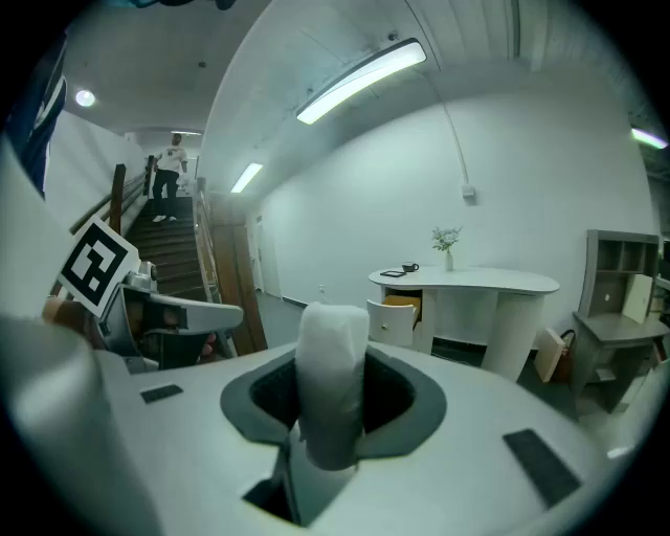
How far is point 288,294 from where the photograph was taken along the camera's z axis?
293.0 centimetres

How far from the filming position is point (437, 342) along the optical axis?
1.250 metres

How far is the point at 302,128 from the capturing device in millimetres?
1629

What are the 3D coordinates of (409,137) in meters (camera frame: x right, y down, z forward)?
(0.673, -1.170, 1.125)

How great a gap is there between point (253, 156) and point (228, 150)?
0.408 metres

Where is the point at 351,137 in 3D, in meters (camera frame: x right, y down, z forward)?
(0.176, -1.457, 1.498)

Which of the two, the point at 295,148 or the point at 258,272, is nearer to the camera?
the point at 295,148

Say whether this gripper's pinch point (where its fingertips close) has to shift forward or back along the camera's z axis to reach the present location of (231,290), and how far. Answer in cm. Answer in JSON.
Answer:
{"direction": "forward", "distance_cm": 58.0}

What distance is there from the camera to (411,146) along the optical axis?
1136 mm

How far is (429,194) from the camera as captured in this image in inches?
45.11

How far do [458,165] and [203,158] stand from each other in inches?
119.04

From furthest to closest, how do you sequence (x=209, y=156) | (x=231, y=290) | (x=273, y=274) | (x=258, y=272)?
(x=258, y=272), (x=273, y=274), (x=209, y=156), (x=231, y=290)

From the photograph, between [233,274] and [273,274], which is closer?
[233,274]

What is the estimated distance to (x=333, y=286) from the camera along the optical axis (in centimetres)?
207.9

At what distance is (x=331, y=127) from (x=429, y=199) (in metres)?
1.533

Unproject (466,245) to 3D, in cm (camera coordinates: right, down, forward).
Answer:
(102.1, -16.4, 102.7)

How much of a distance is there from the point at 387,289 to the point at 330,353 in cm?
104.6

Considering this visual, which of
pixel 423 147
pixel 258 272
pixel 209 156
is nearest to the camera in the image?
pixel 423 147

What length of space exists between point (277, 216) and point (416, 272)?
2507mm

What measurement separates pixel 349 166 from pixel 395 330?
1684 millimetres

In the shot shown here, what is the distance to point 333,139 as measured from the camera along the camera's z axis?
164.7 centimetres

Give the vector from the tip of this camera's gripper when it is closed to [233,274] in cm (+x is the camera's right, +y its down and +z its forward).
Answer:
(-48.6, -1.2, 58.5)

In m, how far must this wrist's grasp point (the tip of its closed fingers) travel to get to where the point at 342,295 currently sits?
1.922

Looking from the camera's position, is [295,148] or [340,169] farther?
[295,148]

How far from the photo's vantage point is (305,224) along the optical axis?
2251 mm

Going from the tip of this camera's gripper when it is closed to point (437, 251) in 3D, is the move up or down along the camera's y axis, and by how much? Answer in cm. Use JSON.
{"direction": "up", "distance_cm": 17.5}

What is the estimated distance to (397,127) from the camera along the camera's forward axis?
1164mm
